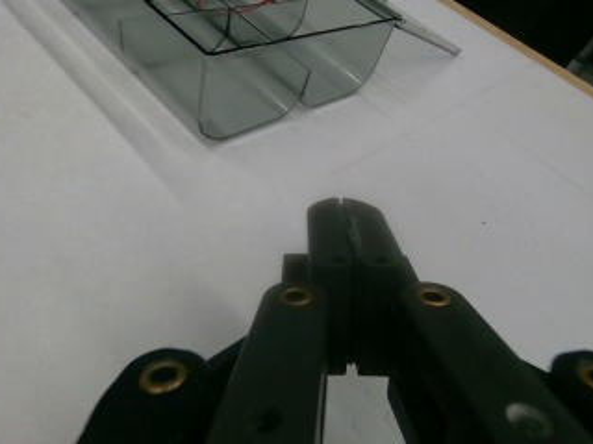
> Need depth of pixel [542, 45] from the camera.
Roughly 1.405 m
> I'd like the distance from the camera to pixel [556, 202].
Roughly 0.221 m
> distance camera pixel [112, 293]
Roughly 0.124 m
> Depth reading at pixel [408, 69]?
Roughly 0.277 m
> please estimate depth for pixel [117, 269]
Roughly 0.130 m
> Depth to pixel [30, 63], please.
Roughly 0.183 m
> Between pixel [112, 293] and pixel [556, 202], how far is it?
Roughly 0.227 m
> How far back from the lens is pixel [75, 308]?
Roughly 0.119 m
